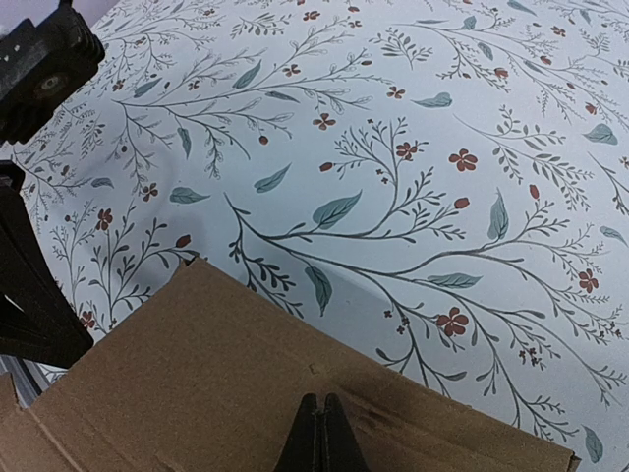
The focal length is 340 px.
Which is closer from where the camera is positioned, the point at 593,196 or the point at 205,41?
the point at 593,196

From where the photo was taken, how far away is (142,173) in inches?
9.05

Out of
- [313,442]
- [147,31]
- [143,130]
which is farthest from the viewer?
[147,31]

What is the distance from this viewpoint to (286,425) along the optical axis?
92 mm

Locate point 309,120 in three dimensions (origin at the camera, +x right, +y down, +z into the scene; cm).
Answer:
(-0.5, -7.6, 21.7)

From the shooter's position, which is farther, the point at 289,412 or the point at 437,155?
the point at 437,155

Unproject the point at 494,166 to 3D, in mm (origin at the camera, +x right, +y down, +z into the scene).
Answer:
(108, -41, 181)

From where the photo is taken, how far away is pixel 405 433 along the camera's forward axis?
0.305 ft

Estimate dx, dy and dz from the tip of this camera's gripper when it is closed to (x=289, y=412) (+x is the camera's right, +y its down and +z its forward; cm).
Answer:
(-0.9, 0.3, 0.1)

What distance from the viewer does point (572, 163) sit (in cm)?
17.2

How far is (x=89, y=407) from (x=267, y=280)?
115 mm

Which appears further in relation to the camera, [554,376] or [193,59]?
[193,59]

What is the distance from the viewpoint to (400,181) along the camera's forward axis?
0.19m

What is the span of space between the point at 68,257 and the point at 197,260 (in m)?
0.18

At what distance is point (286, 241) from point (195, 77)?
182 mm

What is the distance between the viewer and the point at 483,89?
0.665 feet

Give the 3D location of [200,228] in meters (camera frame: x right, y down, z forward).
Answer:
(-0.072, -0.003, 0.201)

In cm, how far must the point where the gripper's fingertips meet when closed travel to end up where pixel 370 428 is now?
1.9

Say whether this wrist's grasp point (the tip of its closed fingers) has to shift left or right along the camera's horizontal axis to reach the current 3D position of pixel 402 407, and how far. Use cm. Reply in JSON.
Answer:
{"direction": "right", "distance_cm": 2.7}

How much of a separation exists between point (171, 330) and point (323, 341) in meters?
0.05

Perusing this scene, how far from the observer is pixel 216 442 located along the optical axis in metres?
0.09

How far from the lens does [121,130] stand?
0.26m

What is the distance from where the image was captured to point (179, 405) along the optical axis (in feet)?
0.29

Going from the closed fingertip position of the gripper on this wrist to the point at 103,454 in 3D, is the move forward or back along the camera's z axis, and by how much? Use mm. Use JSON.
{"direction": "back", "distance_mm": 20}

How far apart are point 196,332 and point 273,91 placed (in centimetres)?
18.8

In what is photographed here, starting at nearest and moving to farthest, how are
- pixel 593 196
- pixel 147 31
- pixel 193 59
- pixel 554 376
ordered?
pixel 554 376 → pixel 593 196 → pixel 193 59 → pixel 147 31

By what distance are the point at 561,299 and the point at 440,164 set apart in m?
0.11
